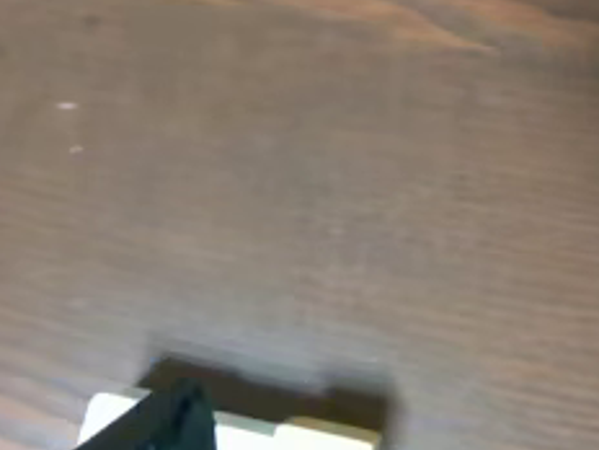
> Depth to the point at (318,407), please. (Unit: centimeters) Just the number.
30.9
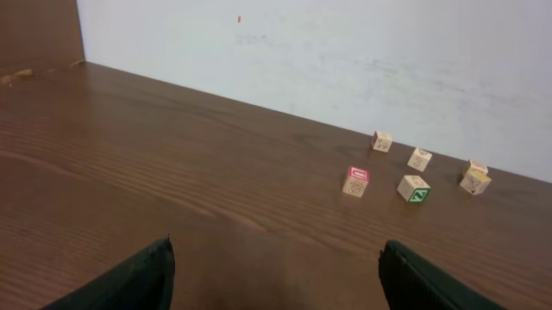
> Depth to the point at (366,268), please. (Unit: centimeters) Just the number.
31.1
